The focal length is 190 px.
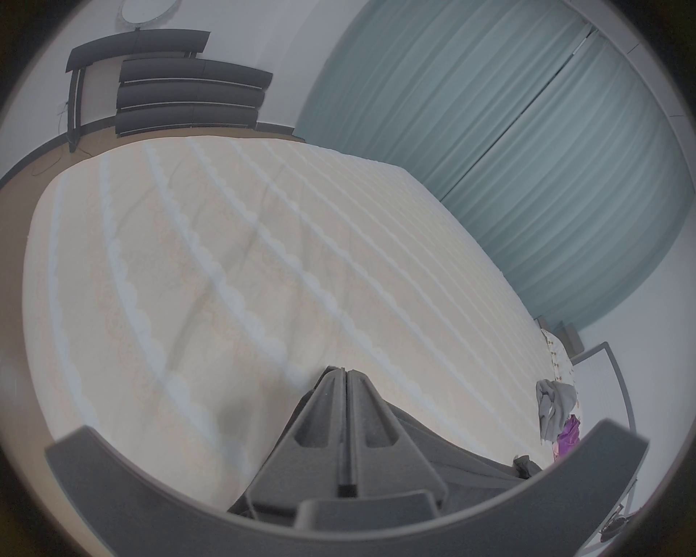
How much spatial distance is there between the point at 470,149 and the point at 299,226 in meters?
1.43

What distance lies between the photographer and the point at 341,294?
0.22 m

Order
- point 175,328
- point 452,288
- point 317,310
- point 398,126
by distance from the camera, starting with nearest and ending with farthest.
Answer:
1. point 175,328
2. point 317,310
3. point 452,288
4. point 398,126

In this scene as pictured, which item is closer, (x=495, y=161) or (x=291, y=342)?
(x=291, y=342)

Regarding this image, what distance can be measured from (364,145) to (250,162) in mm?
1477

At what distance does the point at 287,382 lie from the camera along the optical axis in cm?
13.7

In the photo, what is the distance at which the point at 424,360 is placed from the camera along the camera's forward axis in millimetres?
228

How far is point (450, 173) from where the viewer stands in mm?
1140

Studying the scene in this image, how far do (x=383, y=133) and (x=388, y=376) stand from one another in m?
1.68

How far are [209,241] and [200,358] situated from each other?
117mm

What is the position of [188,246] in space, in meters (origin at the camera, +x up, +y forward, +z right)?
(0.032, 0.151, -0.155)

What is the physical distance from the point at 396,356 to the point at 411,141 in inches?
60.79

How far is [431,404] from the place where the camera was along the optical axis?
191 mm

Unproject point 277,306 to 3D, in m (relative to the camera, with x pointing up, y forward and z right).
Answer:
(-0.026, 0.170, -0.065)

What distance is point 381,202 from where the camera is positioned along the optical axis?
0.47m

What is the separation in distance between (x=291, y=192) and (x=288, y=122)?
6.680ft

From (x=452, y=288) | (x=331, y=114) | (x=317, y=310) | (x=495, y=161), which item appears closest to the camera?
(x=317, y=310)

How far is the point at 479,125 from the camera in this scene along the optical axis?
882mm

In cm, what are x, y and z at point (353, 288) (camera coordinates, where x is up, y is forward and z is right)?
(-1.2, 23.6, 0.9)

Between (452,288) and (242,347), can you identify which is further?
(452,288)

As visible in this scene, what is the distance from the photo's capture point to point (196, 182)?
0.20 metres

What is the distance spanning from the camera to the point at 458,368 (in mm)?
253

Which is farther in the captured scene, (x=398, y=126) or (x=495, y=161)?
(x=398, y=126)
